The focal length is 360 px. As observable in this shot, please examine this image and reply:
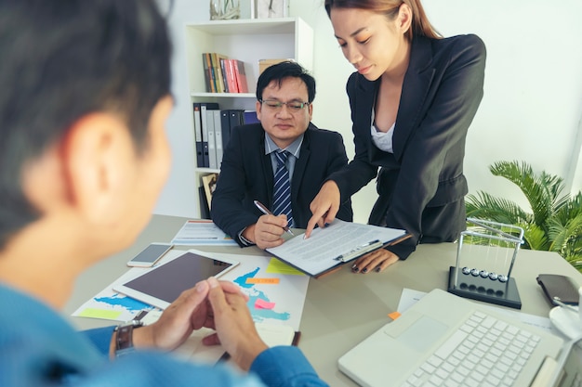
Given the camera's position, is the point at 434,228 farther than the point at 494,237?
Yes

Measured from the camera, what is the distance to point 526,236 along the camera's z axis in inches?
80.6

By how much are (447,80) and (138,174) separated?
3.34ft

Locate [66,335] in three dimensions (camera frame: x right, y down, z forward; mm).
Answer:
(-161, 102, 257)

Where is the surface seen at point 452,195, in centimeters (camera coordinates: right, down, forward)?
(54, 1, 119)

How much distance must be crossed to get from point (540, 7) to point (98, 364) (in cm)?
272

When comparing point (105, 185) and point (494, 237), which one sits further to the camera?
point (494, 237)

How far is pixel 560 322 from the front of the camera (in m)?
0.75

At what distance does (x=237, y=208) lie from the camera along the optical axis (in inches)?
51.3

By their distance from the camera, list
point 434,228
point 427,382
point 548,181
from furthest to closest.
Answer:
point 548,181 > point 434,228 > point 427,382

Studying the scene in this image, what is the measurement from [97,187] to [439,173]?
40.2 inches

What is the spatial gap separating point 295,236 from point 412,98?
575 mm

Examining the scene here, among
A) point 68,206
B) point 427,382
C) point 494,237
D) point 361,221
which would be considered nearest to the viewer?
point 68,206

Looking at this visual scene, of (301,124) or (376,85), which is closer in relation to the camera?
(376,85)

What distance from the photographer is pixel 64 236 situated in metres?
0.28

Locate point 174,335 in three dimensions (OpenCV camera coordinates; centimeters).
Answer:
(-21, 25, 64)

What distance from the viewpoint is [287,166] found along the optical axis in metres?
1.62

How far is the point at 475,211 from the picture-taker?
7.25ft

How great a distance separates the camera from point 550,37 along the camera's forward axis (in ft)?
6.97

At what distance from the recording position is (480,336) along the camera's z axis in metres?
0.68

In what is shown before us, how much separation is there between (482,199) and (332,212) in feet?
5.48

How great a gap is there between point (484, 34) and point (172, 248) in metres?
2.23

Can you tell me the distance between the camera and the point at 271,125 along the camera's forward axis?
154 cm
